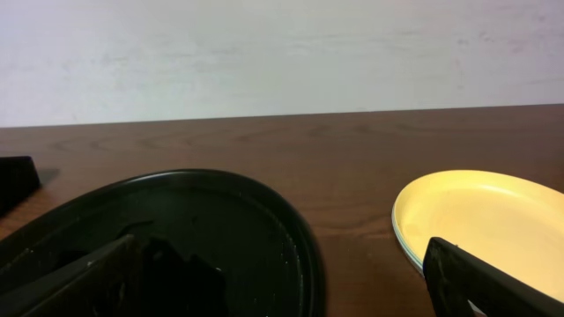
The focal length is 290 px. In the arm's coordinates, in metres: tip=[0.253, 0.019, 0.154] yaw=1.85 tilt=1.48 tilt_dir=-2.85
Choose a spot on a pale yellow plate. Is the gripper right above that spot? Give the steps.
Pale yellow plate: pixel (494, 220)
Going straight down, the gripper lands: below the image
Gap right in the image: about 0.214 m
Gap up in the image: about 0.170 m
Image right, in the arm's axes = (cos(yaw), sin(yaw)) = (cos(1.85), sin(1.85)) = (-0.276, 0.961)
Image up, in the arm's axes = (-sin(yaw), cos(yaw)) = (-0.961, -0.276)
Move = gap right * image right + gap up * image up = 0.214 * (-0.276, 0.961) + 0.170 * (-0.961, -0.276) = (-0.222, 0.159) m
New position = tip + move = (0.253, 0.019) + (-0.222, 0.159) = (0.031, 0.178) m
Distance to move = sqrt((-0.222)^2 + 0.159^2) = 0.273 m
Lined up (within 0.02 m)? 0.273 >= 0.02, so no
